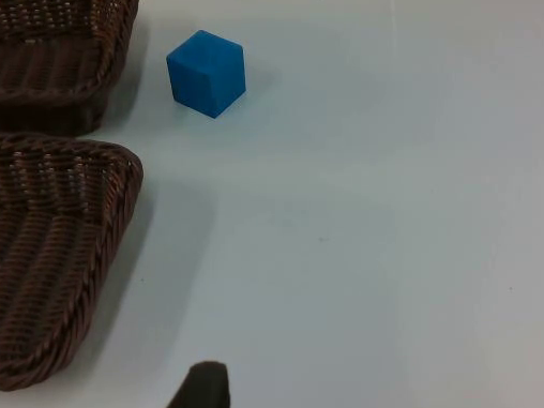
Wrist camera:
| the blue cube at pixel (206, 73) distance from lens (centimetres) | 55.5 |
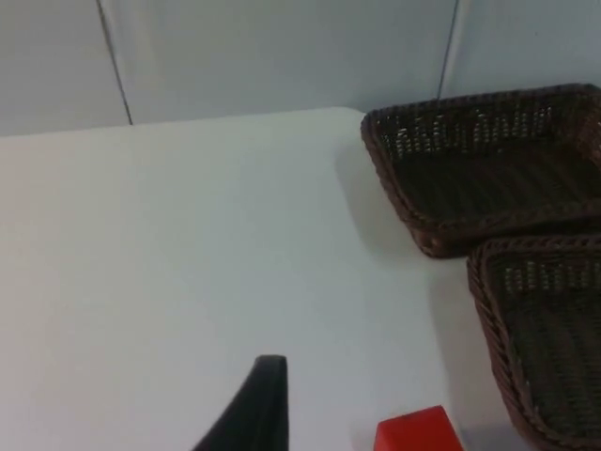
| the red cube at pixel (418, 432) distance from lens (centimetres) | 39.1 |
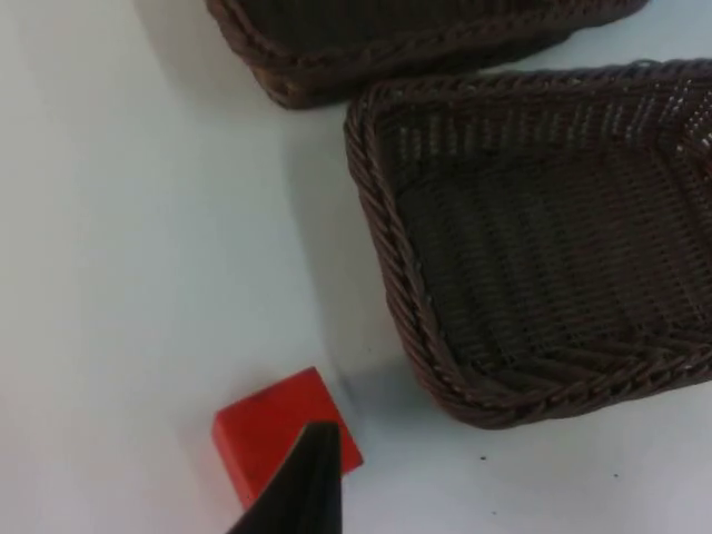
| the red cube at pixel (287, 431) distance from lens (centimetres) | 28.7 |
